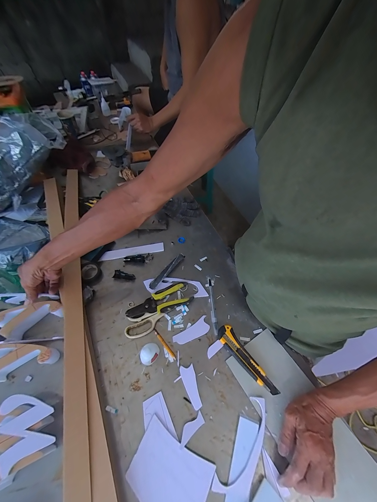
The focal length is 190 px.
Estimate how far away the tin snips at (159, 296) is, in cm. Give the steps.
Edge pixels: (125, 314), (188, 284)
Actual size across the view ≈ 18.6 cm
Size in the image = sqrt((188 - 125)^2 + (314 - 284)^2) = 70 px
Depth = focal length * actual size / size in the image = 190 * 18.6 / 70 = 50.5 cm
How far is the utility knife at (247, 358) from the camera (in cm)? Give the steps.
Edge pixels: (221, 326), (273, 395)
Actual size across the view ≈ 20.0 cm
Size in the image = sqrt((273 - 221)^2 + (395 - 326)^2) = 86 px
Depth = focal length * actual size / size in the image = 190 * 20.0 / 86 = 44.2 cm
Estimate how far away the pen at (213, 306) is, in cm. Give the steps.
Edge pixels: (208, 277), (216, 336)
Actual size across the view ≈ 16.0 cm
Size in the image = sqrt((216 - 208)^2 + (336 - 277)^2) = 60 px
Depth = focal length * actual size / size in the image = 190 * 16.0 / 60 = 50.7 cm
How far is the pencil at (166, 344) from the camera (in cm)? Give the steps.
Edge pixels: (154, 329), (176, 360)
Actual size across the view ≈ 9.1 cm
Size in the image = sqrt((176 - 154)^2 + (360 - 329)^2) = 38 px
Depth = focal length * actual size / size in the image = 190 * 9.1 / 38 = 45.5 cm
